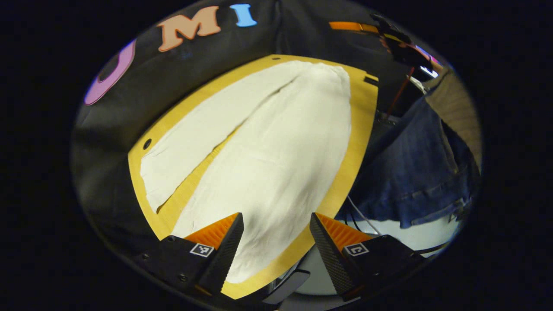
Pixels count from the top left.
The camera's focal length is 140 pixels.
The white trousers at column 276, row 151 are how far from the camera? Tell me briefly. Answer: 10.4 in from the camera.
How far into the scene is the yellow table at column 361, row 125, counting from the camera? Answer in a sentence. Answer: It's about 11.1 in away.
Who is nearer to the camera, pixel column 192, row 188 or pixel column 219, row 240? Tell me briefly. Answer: pixel column 219, row 240
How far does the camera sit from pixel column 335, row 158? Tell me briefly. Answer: About 9.4 in.
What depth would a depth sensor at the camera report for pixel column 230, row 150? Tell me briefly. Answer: Looks like 11.0 in.
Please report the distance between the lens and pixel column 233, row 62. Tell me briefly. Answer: About 21.8 in.
